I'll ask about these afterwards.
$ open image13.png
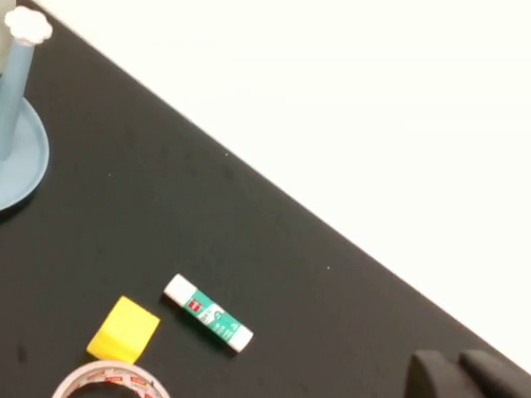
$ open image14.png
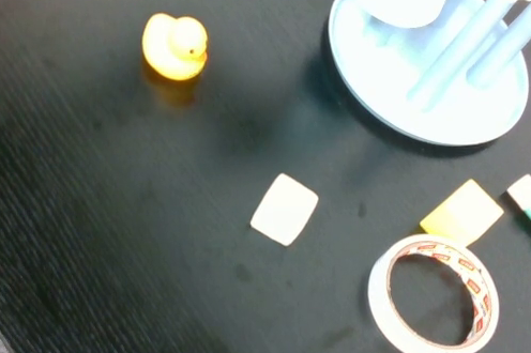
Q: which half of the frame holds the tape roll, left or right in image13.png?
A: Left
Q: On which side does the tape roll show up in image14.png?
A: Right
